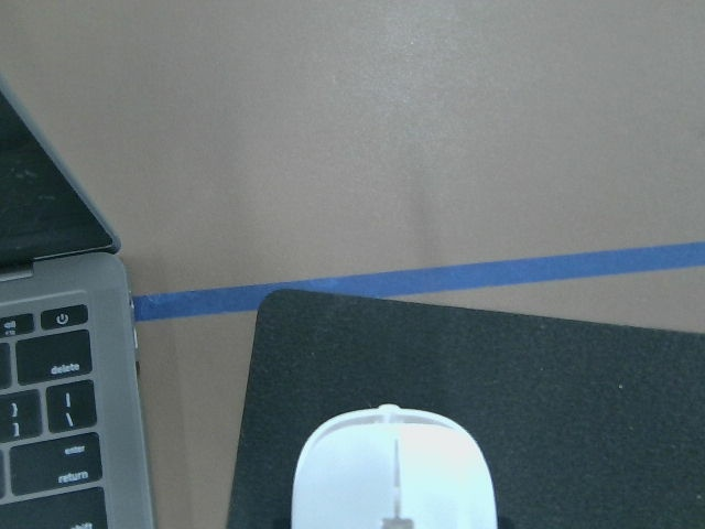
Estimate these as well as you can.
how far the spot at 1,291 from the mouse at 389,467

Roughly 158 mm

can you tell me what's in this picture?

a white mouse on a dark mouse pad next to part of an open grey laptop, with a strip of blue tape running across a brownish surface.

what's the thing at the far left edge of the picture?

part of an open laptop

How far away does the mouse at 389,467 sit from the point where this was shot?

Roughly 139 mm

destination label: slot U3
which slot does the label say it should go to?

it should go to slot U3.

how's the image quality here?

it's a bit soft and grainy, and the white areas at the bottom look very bright.

